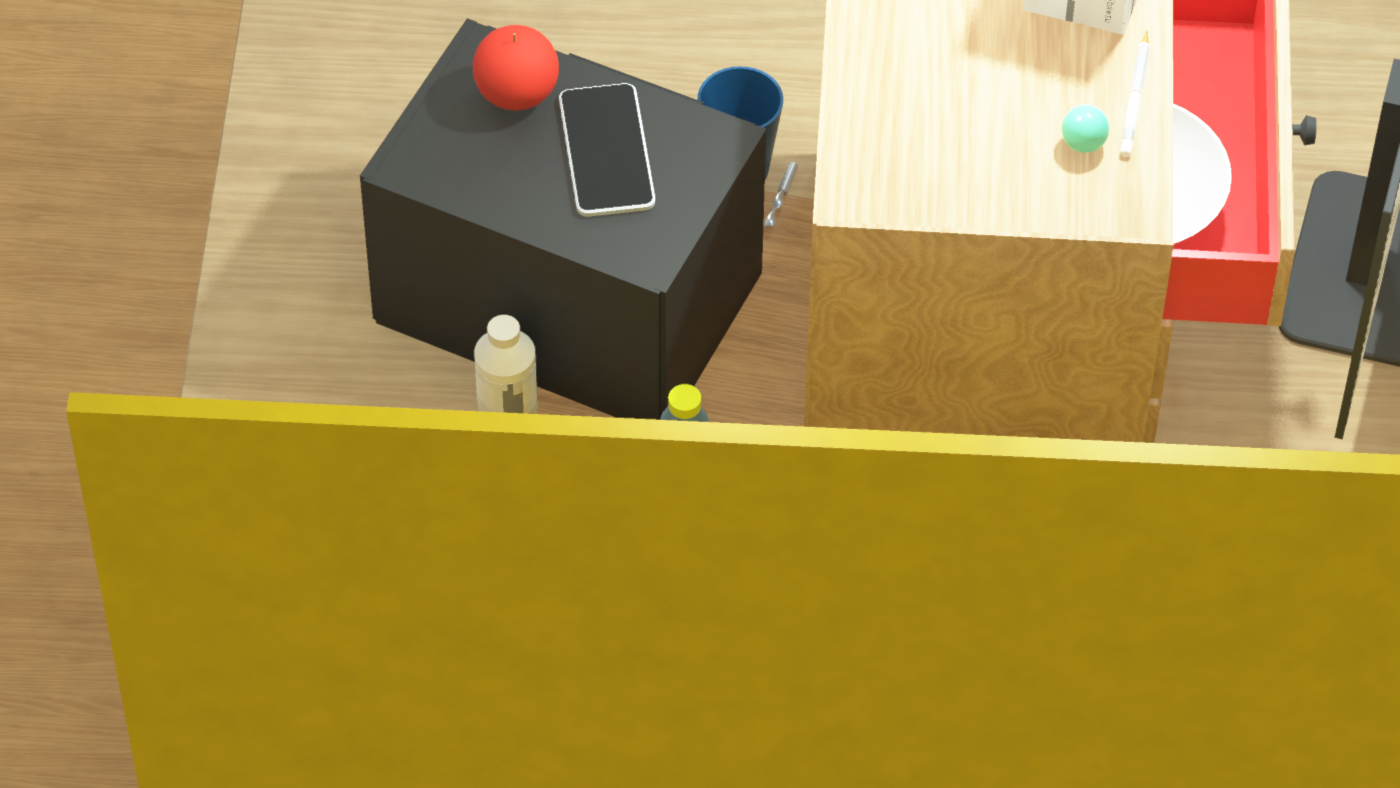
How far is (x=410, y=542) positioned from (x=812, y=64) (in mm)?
901

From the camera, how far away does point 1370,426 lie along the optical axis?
13.308 feet

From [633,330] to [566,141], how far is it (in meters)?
0.19

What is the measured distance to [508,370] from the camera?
3976 mm

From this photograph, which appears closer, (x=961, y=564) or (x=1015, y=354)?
(x=961, y=564)

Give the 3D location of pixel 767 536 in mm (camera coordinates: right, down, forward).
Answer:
(57, 121, 3603)

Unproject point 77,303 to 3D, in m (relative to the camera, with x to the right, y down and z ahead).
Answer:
(-0.779, -0.113, 5.319)

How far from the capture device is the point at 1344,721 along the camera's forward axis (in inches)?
149.14

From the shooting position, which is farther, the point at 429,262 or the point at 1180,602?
the point at 429,262

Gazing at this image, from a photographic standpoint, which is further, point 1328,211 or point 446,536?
point 1328,211

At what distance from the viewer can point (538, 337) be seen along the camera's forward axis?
4013 mm

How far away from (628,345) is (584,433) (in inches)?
18.12

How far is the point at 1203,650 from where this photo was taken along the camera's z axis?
3.71 meters

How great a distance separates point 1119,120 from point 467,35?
65.4 cm

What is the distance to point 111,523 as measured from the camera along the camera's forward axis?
364.0 cm

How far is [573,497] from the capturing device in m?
3.57

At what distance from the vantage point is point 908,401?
3.93 metres
